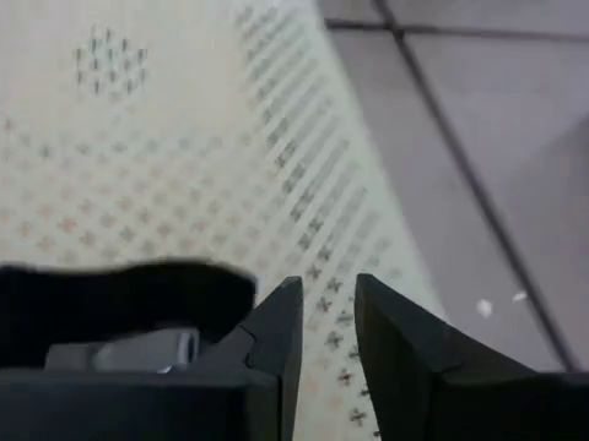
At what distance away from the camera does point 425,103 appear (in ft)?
5.99

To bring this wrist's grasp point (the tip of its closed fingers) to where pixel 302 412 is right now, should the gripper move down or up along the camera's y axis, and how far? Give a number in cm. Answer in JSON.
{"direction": "down", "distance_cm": 5.7}

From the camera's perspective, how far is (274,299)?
8.7 centimetres

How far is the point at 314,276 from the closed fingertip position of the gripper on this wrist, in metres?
0.08

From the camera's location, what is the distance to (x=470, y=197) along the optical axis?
1.62 meters

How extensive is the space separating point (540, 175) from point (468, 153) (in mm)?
364

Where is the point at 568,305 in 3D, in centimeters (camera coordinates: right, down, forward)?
(102.2, 31.8, 148.9)

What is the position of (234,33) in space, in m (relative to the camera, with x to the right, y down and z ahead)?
(-0.037, -0.117, 0.249)

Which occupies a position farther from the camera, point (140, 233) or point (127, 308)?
point (140, 233)

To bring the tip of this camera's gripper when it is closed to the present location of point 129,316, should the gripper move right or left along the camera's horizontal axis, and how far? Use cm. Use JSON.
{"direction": "left", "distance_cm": 6.7}

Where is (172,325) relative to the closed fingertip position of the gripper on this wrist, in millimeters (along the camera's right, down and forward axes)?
(-54, 20, 39)

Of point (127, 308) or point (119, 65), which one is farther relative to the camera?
point (119, 65)

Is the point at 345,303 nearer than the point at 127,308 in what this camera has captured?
No

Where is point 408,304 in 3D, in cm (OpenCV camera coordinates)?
(2.4, 1.8, 8.5)

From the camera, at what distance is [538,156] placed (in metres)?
1.85

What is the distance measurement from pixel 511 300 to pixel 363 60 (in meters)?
1.21

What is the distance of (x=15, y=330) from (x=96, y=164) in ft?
0.28

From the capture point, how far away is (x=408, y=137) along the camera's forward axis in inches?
66.73

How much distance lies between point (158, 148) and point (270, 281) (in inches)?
3.41

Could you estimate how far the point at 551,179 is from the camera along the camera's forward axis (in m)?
1.80

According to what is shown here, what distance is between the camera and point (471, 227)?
1.55m

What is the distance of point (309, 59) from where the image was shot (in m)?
0.25

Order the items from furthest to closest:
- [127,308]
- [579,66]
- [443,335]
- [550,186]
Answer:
[579,66], [550,186], [127,308], [443,335]

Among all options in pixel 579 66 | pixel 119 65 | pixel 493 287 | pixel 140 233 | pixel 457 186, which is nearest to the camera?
pixel 140 233

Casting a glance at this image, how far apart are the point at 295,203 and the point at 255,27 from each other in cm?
13.1

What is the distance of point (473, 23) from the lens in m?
2.25

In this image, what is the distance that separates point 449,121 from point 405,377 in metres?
1.93
